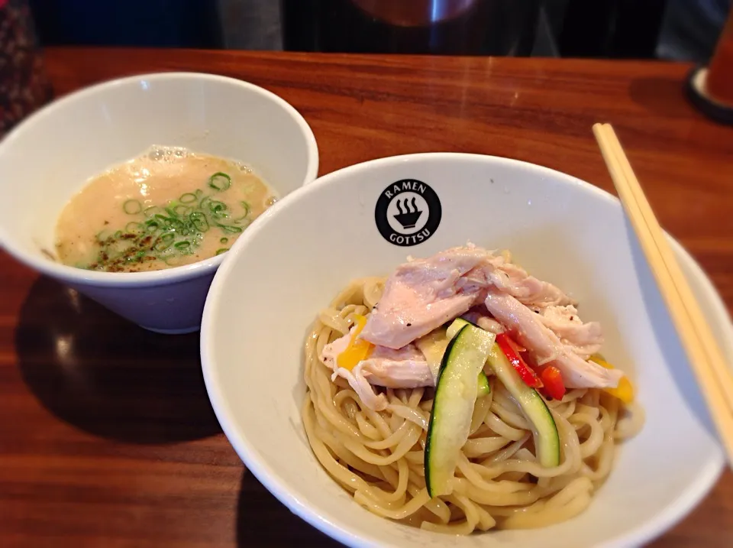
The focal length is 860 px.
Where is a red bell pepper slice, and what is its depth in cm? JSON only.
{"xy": [518, 361], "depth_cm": 34.2}
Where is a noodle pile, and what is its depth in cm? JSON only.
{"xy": [483, 456], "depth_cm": 35.1}
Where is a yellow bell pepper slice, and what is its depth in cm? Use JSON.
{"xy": [355, 346], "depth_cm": 36.1}
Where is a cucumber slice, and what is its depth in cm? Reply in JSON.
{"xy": [453, 405], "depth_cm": 32.2}
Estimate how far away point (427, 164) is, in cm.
38.8
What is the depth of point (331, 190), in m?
0.379
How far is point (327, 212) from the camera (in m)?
0.381
